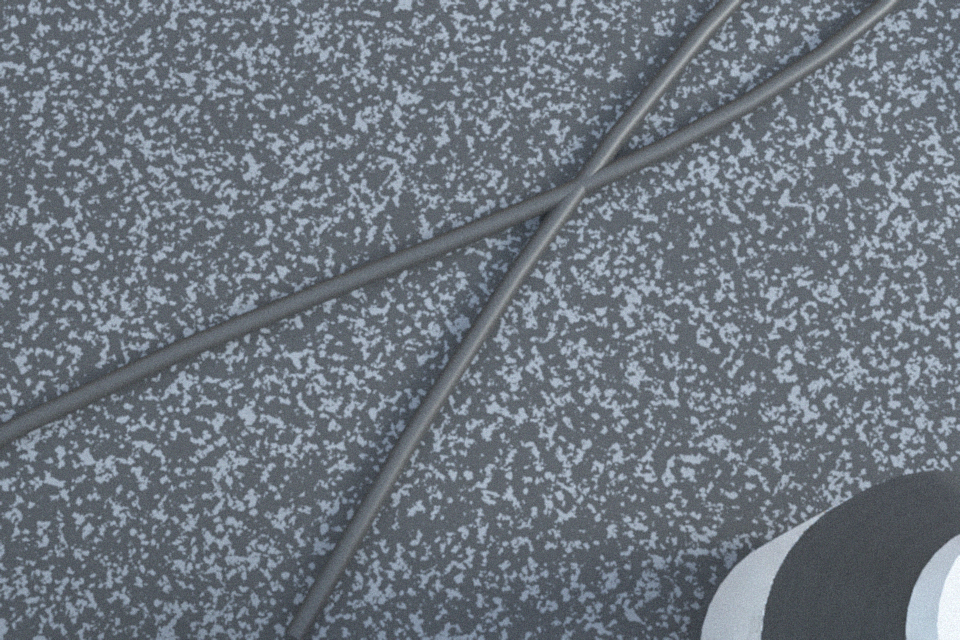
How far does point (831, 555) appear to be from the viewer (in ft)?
0.671

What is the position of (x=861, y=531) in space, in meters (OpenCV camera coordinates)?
(0.052, 0.029, 0.203)

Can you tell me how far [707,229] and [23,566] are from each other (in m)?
0.160

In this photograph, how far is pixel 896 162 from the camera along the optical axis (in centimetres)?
32.4

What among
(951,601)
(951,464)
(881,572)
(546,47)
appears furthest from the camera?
(546,47)

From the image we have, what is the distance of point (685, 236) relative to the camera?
319mm

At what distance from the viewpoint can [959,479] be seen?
20.9cm

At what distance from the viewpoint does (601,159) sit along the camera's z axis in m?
0.319

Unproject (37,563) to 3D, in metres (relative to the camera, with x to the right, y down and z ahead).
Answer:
(-0.090, 0.050, 0.302)

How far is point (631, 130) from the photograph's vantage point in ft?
1.056

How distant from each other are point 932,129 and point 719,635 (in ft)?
0.427

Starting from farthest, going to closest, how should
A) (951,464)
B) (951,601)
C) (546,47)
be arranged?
(546,47) > (951,464) > (951,601)

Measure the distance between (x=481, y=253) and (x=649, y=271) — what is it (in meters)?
0.036

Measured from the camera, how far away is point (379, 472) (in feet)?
0.994

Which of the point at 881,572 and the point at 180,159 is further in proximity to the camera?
the point at 180,159

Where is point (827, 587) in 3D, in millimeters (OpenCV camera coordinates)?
(47, 36, 201)

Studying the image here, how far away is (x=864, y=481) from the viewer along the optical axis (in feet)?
1.004

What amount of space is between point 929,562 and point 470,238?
152 millimetres

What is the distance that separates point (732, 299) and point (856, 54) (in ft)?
0.210

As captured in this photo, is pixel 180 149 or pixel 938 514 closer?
pixel 938 514

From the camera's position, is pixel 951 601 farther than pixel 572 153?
No

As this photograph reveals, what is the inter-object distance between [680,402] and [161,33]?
141 mm

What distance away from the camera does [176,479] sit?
1.005 feet
